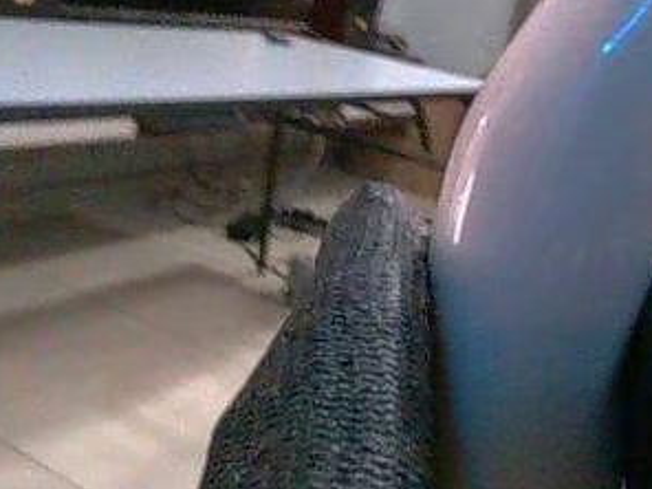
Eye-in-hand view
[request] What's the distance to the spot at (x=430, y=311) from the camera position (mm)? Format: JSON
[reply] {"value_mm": 83}
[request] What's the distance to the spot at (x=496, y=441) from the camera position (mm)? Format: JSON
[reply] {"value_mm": 81}
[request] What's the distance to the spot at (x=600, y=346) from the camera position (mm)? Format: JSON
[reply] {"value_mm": 75}
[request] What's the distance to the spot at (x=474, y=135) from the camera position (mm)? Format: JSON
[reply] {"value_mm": 80}
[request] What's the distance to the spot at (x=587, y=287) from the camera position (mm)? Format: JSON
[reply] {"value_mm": 73}
